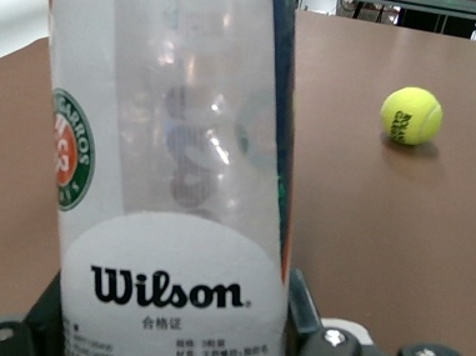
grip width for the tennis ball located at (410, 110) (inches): 2.6
